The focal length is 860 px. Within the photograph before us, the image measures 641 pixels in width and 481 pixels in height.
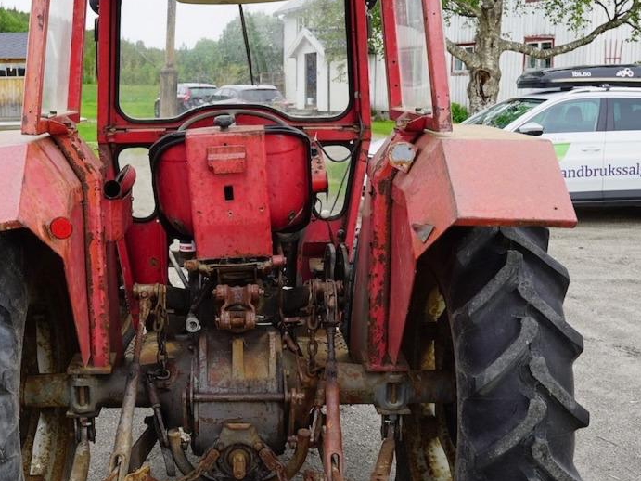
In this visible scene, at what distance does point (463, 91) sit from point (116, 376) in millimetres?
24602

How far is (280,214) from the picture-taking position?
2.97 metres

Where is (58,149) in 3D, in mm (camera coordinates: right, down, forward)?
(-870, -301, 2776)

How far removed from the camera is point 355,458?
392 centimetres

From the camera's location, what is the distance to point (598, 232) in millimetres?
10539

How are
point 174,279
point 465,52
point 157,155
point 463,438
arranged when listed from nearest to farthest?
point 463,438 < point 157,155 < point 174,279 < point 465,52

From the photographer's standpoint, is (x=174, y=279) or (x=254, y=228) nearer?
(x=254, y=228)

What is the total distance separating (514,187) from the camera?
246 cm

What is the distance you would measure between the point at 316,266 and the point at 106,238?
47.5 inches

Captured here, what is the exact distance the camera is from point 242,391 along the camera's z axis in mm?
2853

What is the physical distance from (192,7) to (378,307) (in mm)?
1676

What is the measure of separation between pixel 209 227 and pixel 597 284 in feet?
19.0

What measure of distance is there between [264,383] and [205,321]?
1.70 ft

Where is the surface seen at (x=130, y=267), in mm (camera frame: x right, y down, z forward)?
(-813, 117, 3600)

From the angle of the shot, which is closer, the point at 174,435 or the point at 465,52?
the point at 174,435

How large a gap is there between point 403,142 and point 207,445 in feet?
3.92

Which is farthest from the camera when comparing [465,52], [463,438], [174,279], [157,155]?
[465,52]

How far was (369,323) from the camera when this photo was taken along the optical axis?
287 centimetres

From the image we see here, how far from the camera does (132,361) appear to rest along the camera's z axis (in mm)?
2885

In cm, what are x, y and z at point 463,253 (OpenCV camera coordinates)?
(42, 4, 259)

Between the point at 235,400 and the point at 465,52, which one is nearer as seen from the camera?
the point at 235,400

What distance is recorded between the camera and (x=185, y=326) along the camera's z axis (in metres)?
3.32

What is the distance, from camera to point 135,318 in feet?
10.7
